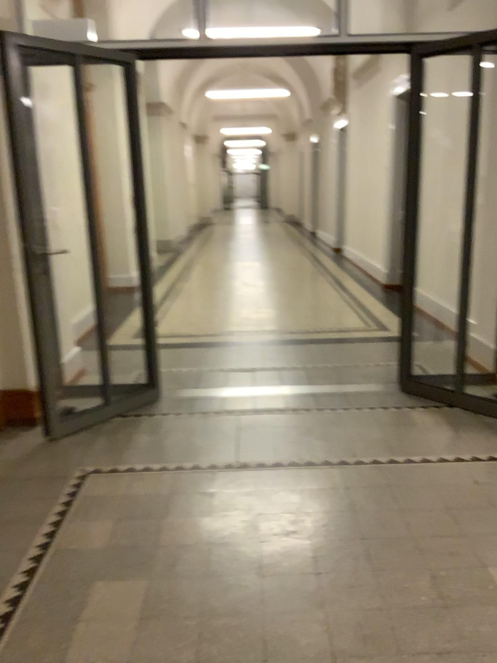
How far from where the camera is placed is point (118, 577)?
2161mm

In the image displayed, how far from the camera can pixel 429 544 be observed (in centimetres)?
229

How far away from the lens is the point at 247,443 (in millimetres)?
3209

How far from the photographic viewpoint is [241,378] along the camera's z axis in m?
4.19

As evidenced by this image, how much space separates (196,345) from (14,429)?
1.81m

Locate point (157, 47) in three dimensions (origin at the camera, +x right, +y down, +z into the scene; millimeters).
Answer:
(-536, -1673, 3533)

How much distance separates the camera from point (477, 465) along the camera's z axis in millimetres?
2881

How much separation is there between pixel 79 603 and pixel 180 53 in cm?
297

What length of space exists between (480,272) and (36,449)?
3.15 metres

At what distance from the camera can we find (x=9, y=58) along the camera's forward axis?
3.39 meters

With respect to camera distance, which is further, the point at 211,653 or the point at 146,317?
the point at 146,317

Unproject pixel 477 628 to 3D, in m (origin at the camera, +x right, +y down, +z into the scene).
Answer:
(0.71, 0.92, 1.87)

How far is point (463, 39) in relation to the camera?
10.3 ft

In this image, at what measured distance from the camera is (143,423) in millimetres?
3512

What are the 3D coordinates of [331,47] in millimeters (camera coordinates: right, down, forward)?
(500, -1707, 3599)

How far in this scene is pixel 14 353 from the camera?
358 cm

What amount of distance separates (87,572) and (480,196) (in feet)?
11.4

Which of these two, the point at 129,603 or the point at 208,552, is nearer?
the point at 129,603

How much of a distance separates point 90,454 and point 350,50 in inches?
109

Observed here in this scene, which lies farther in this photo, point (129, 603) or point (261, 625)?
point (129, 603)

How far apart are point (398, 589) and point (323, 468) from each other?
0.91 meters

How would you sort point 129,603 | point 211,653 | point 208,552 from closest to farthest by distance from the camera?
point 211,653
point 129,603
point 208,552

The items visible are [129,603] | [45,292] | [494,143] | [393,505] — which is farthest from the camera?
[494,143]
